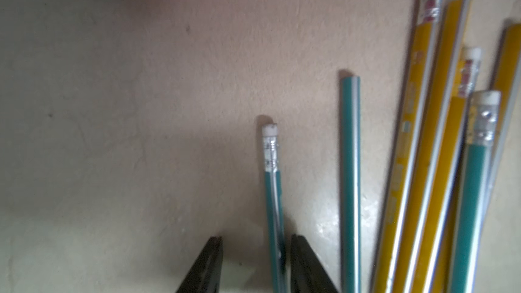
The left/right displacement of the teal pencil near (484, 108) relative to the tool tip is 9 cm right.
